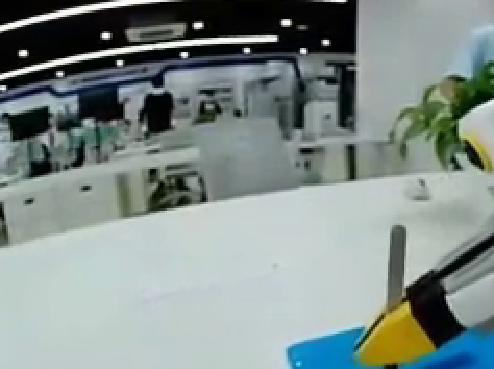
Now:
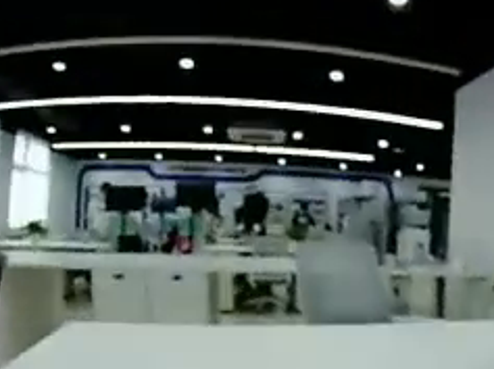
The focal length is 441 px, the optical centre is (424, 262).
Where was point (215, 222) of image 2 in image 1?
[122, 127]
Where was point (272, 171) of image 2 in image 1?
[174, 66]
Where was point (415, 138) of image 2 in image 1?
[319, 14]
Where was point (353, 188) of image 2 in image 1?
[258, 71]
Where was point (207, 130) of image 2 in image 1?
[105, 36]
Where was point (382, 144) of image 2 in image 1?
[285, 23]
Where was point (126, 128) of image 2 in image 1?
[23, 53]
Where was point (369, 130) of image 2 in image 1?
[272, 10]
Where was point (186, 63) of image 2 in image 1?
out of view
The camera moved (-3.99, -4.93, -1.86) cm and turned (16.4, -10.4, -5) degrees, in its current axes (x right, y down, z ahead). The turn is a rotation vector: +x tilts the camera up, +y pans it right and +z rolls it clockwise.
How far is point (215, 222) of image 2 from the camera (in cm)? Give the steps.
Same point in image 1: (122, 127)
Lens distortion: too large to triangulate
Depth by eye ≈ 502.9 cm
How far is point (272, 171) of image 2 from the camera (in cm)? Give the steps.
Same point in image 1: (174, 66)
Lens distortion: too large to triangulate
Depth by eye ≈ 518.3 cm
